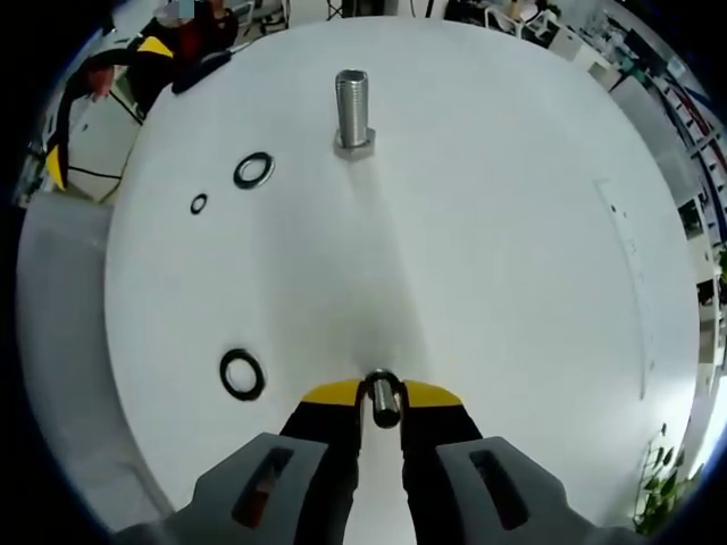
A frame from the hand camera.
> Quick one: depth of the surface at (222, 451)?
~0.116 m.
> Please report the distance between the lens and the surface at (526, 319).
~0.142 m.
> I need to know: is the surface at (285, 302) over 0.32 m from the camera? Return a boolean.
False
> If you measured straight from the surface at (566, 328) to the surface at (285, 302) with a ruler, what would you get?
~0.206 m.
> Length of the straight line joining the surface at (419, 99) and the surface at (222, 451)?
~0.342 m.
> Depth of the surface at (566, 328) from the viewer?
~0.140 m.
> Tell me which of the surface at (419, 99) and the surface at (269, 336) is more distant from the lens.
The surface at (419, 99).
